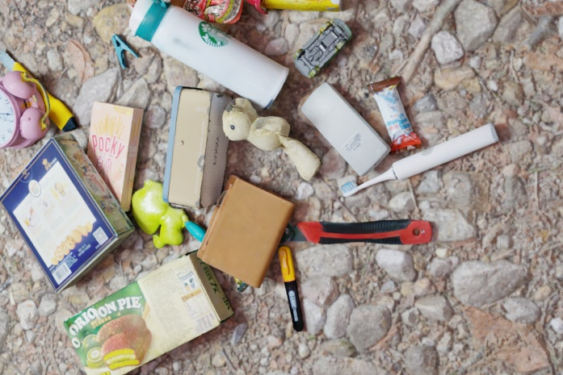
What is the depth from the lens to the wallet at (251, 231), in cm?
104.6
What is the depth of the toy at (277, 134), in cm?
101.7
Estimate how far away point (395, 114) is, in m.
0.985
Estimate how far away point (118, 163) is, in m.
1.110
